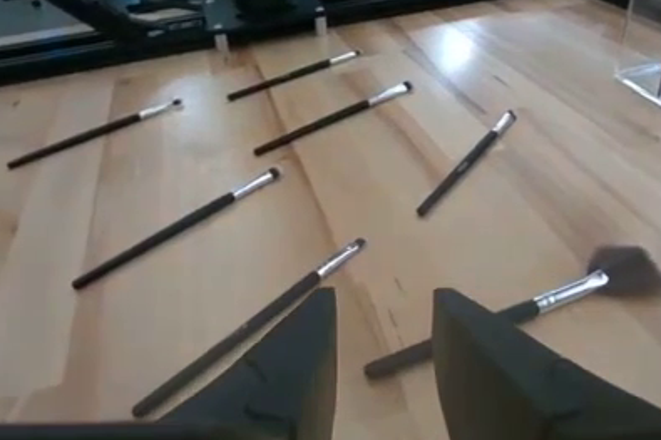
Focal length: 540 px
Which way is the fluffy-headed brush at <541, 303> from the fingertips, left or right, and how far?
Answer:
3.3 inches right.
How far forward until the jaws are level with the fluffy-headed brush at <541, 303>?
Answer:
4.8 inches.
